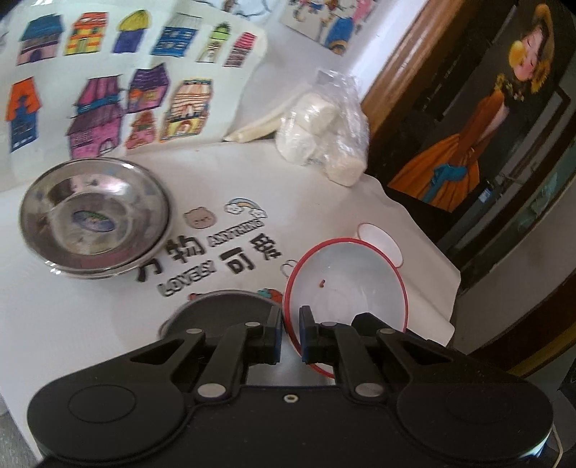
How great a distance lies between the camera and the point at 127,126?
278mm

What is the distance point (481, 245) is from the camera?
2.073 meters

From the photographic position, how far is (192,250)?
0.272m

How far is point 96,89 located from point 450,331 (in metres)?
0.602

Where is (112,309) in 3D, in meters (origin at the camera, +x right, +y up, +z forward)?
(-0.151, -0.052, 0.187)

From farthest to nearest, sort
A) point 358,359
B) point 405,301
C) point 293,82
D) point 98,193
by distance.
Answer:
point 293,82 → point 98,193 → point 405,301 → point 358,359

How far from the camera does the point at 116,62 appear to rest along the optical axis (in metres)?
0.196

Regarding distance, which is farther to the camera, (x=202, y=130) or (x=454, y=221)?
(x=454, y=221)

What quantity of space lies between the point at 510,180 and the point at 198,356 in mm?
2693

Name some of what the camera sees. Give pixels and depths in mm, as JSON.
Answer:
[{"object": "dark round plate", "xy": [219, 310], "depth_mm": 189}]

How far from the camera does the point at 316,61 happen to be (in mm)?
459

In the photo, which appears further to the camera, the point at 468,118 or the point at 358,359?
the point at 468,118

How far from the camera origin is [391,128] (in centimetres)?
70.9

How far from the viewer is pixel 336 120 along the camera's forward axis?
1.496 ft

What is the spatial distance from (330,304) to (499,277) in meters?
1.669

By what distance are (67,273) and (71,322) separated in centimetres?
4.2

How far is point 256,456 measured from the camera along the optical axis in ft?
0.130

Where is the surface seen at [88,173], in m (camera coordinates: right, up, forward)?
(-0.227, 0.084, 0.230)
